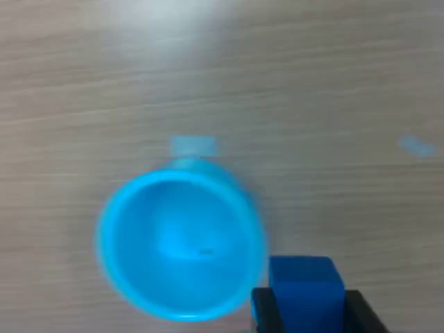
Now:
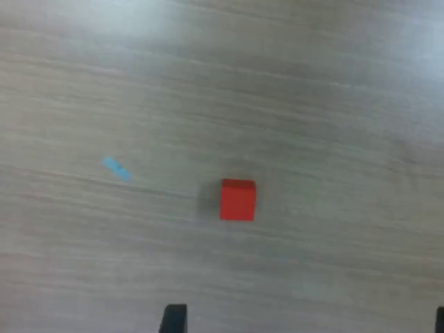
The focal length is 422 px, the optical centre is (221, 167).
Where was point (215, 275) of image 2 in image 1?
out of view
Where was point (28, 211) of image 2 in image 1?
[327, 210]
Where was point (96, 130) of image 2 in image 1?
[393, 108]
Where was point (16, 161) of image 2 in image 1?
[310, 162]
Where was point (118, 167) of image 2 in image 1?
[422, 143]
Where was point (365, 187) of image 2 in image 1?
out of view
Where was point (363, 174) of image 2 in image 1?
out of view
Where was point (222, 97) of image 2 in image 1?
out of view
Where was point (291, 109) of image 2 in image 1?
out of view
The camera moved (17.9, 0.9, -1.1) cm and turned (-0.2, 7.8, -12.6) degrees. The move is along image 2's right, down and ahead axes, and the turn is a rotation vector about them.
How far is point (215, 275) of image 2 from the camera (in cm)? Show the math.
Match in image 1: out of view, so can't triangulate
Depth ~ 35.0 cm
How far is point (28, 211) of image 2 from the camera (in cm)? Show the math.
Match in image 1: (327, 210)
Lens distortion: small
With the camera's turn undone = (327, 210) rotated by (0.2, -7.8, 12.6) degrees = (257, 223)
Shift in x = 257 - 28 = 229 px
Pixels from centre = 257 - 221 = 36 px
Depth = (focal length * move right - pixels from centre * move ahead) / shift = (422 * 17.9 - 36 * (-1.1)) / 229 = (7553.8 - (-39.6)) / 229 = 7593.4 / 229 = 33.2 cm
